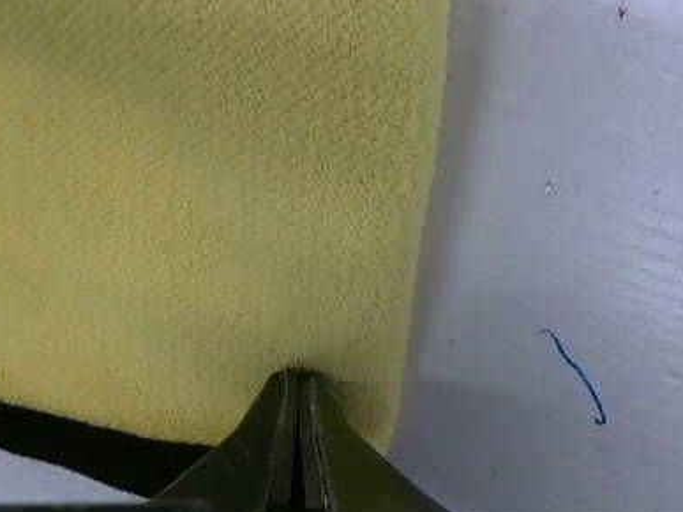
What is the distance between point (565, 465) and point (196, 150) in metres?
0.10

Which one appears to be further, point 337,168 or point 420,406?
point 420,406

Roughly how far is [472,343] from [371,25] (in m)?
0.07

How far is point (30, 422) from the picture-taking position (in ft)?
0.53

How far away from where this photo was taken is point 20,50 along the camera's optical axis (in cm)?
12.7

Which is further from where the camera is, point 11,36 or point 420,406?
point 420,406

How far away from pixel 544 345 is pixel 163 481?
9.2 centimetres

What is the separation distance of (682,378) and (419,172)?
0.07 m

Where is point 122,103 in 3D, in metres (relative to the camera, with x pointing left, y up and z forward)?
(0.040, 0.028, 0.128)

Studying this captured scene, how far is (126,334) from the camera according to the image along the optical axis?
144 millimetres

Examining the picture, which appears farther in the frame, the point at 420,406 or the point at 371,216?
the point at 420,406

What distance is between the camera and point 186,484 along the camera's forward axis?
0.09m

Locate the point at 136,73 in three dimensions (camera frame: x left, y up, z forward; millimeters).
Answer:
(37, 33, 125)

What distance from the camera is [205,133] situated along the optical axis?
0.13 metres

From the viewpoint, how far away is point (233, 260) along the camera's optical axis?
0.439 feet

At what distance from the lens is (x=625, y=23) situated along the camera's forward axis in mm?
119

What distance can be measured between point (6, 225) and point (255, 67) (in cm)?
6.3

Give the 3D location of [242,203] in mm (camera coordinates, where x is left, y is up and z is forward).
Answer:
(19, 10, 130)

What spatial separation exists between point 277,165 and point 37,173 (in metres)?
0.05

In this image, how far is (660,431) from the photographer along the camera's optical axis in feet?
0.45

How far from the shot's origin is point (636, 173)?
126 mm
